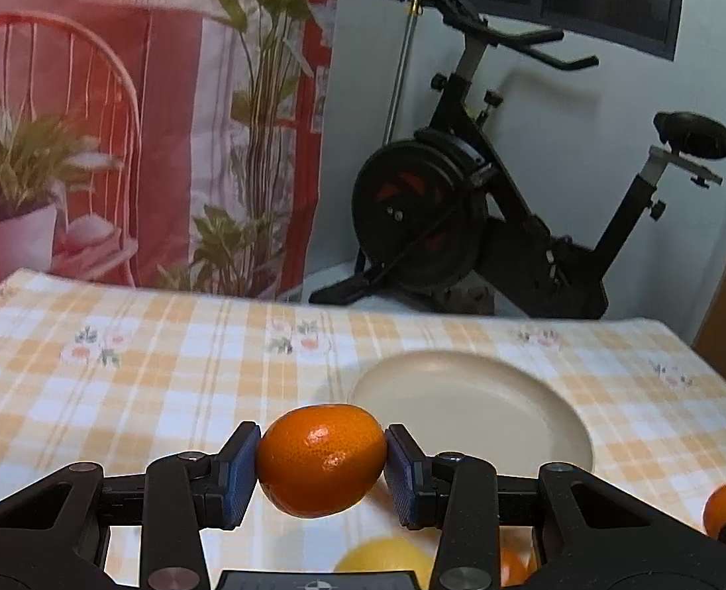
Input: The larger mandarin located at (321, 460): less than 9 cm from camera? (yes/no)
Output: No.
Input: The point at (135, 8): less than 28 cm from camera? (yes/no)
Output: No.
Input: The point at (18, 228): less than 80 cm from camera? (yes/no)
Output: Yes.
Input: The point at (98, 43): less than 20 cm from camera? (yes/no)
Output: No.
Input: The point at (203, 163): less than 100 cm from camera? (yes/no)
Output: Yes.
